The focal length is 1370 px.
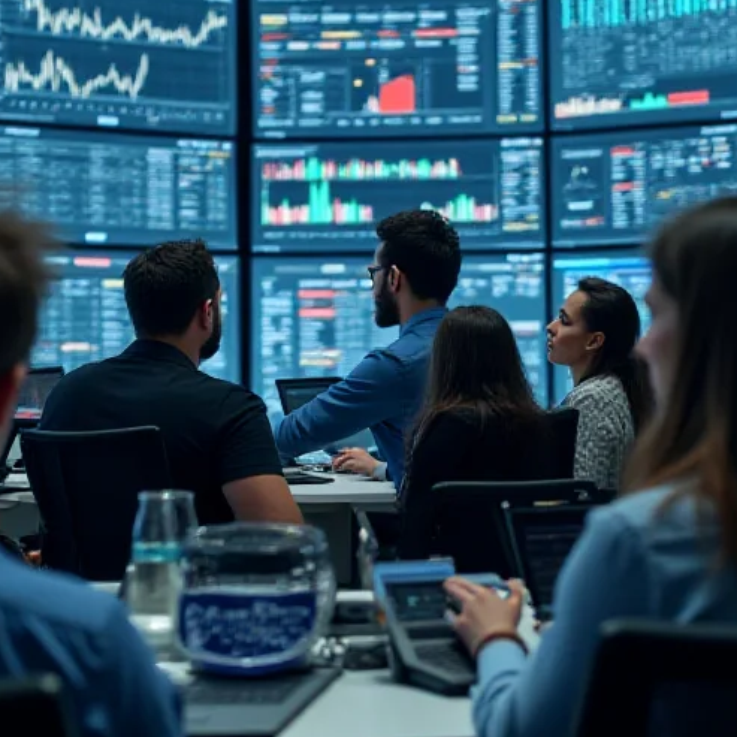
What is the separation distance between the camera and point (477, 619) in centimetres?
150

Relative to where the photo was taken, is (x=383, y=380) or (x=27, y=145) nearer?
(x=383, y=380)

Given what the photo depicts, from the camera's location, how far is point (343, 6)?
17.2 feet

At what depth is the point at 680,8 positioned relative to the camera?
16.4 ft

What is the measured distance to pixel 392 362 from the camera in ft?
13.0

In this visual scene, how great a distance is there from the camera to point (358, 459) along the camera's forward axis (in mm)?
4199

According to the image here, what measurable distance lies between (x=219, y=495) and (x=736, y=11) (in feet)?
9.98

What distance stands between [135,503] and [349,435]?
135 centimetres

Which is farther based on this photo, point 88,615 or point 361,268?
point 361,268

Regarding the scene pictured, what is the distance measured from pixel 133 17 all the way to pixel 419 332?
6.33 feet

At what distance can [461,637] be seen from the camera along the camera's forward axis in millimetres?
1559

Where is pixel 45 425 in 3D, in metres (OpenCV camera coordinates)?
(-0.71, 0.13, 3.02)

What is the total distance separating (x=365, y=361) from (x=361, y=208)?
4.58ft

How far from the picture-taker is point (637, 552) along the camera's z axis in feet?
3.81

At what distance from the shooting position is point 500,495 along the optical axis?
8.19 feet

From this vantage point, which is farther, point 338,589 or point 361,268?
point 361,268

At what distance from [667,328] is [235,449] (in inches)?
65.0

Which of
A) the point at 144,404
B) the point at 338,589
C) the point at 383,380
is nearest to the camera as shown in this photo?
the point at 338,589

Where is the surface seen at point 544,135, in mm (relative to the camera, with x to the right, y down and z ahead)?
(660, -874, 5173)

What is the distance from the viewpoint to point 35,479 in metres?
2.92

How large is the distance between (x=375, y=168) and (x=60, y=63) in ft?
4.05

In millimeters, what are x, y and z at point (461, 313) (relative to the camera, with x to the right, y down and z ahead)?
(219, -131, 3266)

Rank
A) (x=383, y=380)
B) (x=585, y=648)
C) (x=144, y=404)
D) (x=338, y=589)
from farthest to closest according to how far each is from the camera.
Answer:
1. (x=383, y=380)
2. (x=144, y=404)
3. (x=338, y=589)
4. (x=585, y=648)
